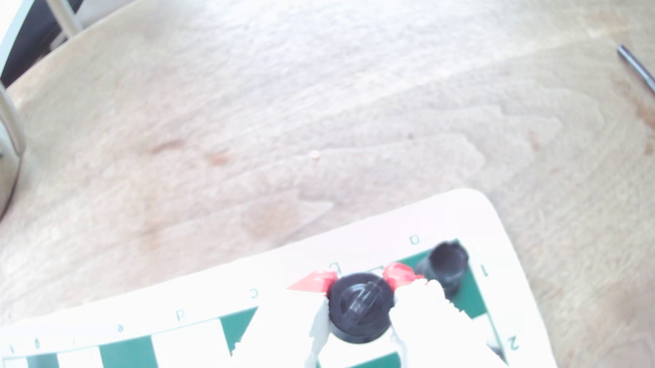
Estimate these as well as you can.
Q1. Taking 7.5 centimetres as the threshold, is the black rook seen at <445, 265> beyond it from the camera?
A1. Yes

Q2. What's the distance to the spot at <608, 78> from the camera position?
A2. ~22.5 centimetres

Q3. Report the depth value at the spot at <52, 263>.
A3. ~18.9 centimetres

Q4. What depth would a depth sensor at the camera report for the spot at <597, 320>?
A4. ~16.0 centimetres

Q5. quick check: the spot at <126, 309> or the spot at <328, 81> closer to cam?
A5. The spot at <126, 309>

Q6. Check whether the distance from the camera to the spot at <81, 236> exceeds 32 centimetres.
A6. No

Q7. Tell me the distance between the camera and the spot at <49, 165>.
A7. ~22.0 centimetres

